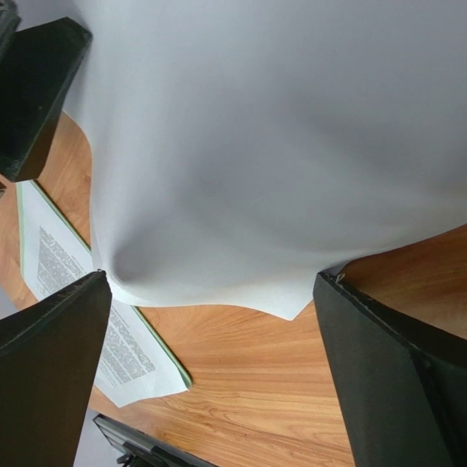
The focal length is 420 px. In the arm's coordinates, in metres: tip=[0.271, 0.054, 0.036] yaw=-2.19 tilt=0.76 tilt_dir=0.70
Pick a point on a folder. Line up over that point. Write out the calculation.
Folder: pixel (160, 342)
Going straight down, the gripper lands at: (256, 248)
Error right in the image ≈ -0.087 m
Error up in the image ≈ -0.153 m
Image right, in the arm's axes = (cos(yaw), sin(yaw)) = (cos(-2.19), sin(-2.19)) = (-0.580, -0.814)
Image up, in the arm's axes = (-sin(yaw), cos(yaw)) = (0.814, -0.580)
Move = error right * image right + error up * image up = -0.087 * (-0.580, -0.814) + (-0.153) * (0.814, -0.580) = (-0.074, 0.160) m
Target = tip + move = (0.271, 0.054) + (-0.074, 0.160) = (0.197, 0.214) m
Distance to move = sqrt((-0.074)^2 + 0.160^2) = 0.176 m
Already lined up (within 0.02 m)? 0.176 >= 0.02, so no
